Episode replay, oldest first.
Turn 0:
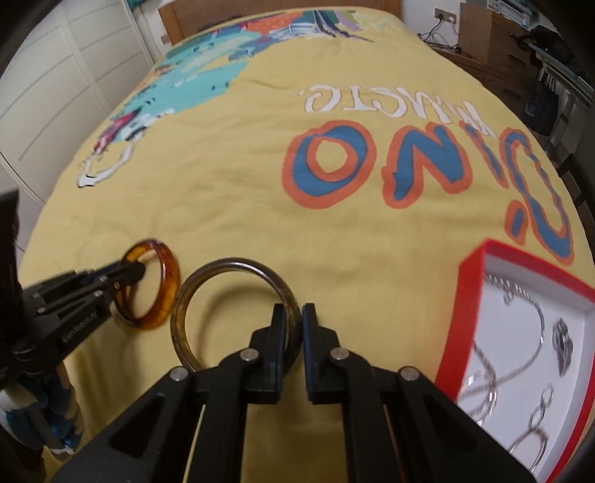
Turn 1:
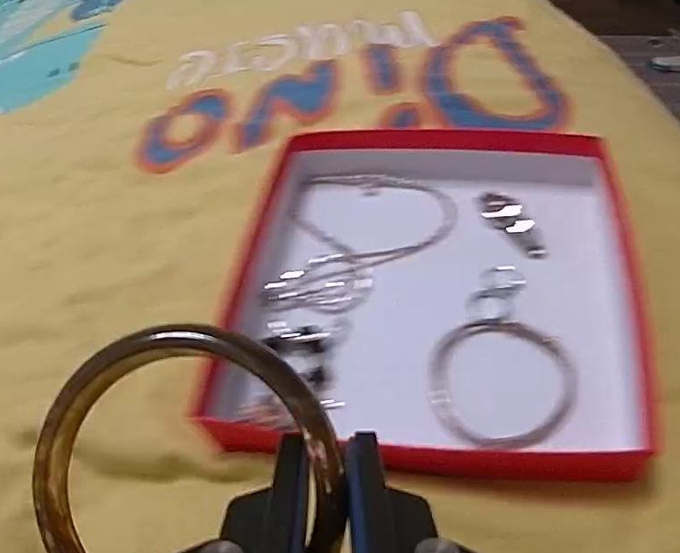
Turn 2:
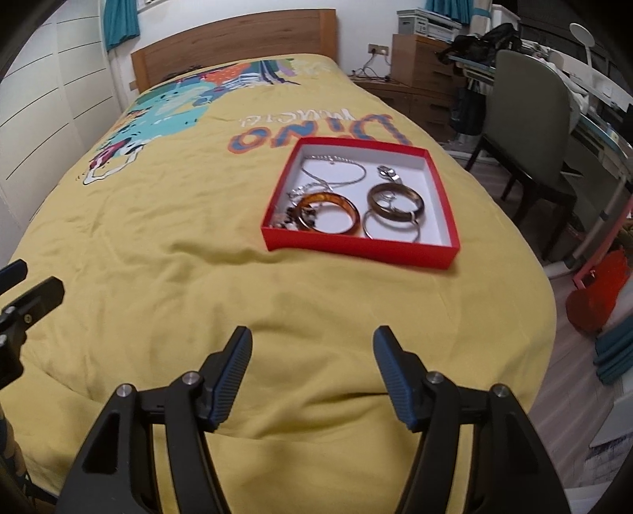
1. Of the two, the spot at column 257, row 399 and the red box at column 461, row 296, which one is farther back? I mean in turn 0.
red box at column 461, row 296
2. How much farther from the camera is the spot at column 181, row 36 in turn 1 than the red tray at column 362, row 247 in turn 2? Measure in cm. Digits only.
39.9
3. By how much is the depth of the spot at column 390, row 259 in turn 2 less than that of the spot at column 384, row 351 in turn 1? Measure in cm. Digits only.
4.4
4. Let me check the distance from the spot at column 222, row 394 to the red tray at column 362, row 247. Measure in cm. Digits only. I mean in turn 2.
19.0
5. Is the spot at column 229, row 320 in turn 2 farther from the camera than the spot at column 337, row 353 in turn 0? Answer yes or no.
yes
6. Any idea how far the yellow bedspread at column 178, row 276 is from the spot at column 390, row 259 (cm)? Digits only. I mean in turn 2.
22.5
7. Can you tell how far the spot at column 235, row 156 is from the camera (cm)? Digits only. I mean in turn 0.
21.2
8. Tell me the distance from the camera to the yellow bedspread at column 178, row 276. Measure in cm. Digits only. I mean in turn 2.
23.6
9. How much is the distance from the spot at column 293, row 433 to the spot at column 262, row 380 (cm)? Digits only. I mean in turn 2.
5.0
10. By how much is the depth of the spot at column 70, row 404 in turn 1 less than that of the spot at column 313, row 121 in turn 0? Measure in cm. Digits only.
10.6
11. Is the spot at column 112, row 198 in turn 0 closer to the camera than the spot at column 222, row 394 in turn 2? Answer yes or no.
no
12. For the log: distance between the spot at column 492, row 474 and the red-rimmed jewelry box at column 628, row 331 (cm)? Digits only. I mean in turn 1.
10.1
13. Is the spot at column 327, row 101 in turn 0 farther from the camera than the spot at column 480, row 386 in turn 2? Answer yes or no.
yes
